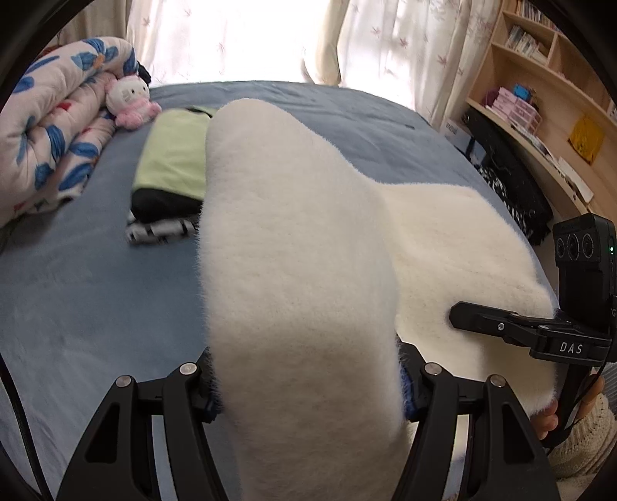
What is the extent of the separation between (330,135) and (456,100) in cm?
114.2

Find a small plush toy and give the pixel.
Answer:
(129, 98)

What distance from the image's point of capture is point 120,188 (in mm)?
378

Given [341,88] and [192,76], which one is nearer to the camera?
[192,76]

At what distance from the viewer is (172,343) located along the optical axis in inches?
9.97

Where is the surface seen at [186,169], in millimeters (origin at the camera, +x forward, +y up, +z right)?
(332, 151, -197)

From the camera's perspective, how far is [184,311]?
0.929 ft

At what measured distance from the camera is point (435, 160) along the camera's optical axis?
0.693 metres

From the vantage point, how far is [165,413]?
5.1 cm

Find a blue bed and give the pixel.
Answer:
(85,278)

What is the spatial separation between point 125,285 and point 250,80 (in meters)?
1.078

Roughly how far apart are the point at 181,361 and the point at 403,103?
61.70 inches

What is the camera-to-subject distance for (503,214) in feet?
2.038

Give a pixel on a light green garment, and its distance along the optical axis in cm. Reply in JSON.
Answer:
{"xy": [174, 158], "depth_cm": 32.6}

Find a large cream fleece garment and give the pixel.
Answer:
[293,247]

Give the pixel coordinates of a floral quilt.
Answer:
(50, 150)

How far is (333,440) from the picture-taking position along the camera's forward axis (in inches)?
2.40

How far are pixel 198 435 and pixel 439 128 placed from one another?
5.568 feet

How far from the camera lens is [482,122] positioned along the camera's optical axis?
83.8 centimetres

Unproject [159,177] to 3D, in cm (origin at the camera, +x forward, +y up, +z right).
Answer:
(30.2, 13.1, -22.9)

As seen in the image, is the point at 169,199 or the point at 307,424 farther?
the point at 169,199

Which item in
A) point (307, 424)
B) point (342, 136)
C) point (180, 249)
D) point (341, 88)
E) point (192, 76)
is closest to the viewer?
point (307, 424)
